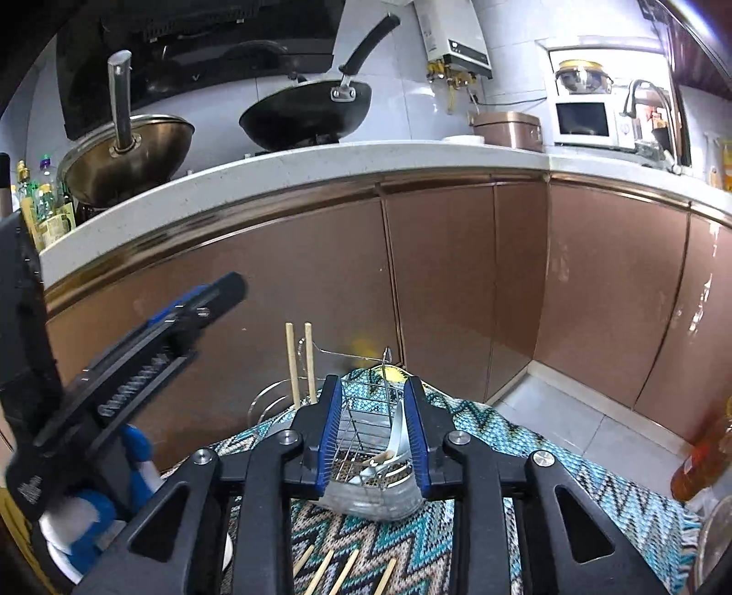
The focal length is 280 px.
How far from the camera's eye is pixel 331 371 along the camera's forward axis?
440 mm

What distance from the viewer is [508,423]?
30.7cm

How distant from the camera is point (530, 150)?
920mm

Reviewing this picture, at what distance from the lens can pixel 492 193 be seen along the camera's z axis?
52.3cm

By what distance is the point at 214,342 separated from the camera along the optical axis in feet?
1.05

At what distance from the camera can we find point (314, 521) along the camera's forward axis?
234mm

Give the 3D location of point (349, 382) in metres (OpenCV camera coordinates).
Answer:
(-0.036, 0.110, 0.434)

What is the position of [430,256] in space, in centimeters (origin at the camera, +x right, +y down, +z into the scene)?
(10.1, -9.6, 47.8)

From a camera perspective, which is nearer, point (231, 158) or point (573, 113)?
point (231, 158)

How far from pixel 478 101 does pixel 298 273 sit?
4.712 feet

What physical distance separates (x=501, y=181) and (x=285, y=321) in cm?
52.7

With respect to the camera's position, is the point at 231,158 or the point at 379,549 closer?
the point at 379,549

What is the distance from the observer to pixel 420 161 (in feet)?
1.29

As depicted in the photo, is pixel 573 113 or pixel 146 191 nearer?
pixel 146 191

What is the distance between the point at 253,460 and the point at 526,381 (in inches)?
44.16

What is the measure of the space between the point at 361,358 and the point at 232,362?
0.673 feet

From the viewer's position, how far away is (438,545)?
19.6cm

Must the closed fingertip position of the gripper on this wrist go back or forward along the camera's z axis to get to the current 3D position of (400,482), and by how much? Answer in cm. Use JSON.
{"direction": "forward", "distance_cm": 6.3}

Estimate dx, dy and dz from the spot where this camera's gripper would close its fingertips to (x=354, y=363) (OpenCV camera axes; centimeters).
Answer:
(-3.1, 4.7, 33.0)

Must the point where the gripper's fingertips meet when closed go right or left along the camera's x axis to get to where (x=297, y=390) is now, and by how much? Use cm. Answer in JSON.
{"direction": "left", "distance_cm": 7.1}

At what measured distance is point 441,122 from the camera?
3.452 ft

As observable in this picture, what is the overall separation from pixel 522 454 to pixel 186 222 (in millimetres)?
467

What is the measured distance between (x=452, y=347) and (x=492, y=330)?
0.16 metres

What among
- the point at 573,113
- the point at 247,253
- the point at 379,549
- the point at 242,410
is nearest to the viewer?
the point at 379,549

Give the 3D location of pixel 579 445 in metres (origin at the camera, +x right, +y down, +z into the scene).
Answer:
(0.673, 0.433, 0.656)

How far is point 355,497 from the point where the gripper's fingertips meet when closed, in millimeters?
146

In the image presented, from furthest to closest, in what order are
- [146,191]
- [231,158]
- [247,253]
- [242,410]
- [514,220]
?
[231,158] → [514,220] → [146,191] → [242,410] → [247,253]
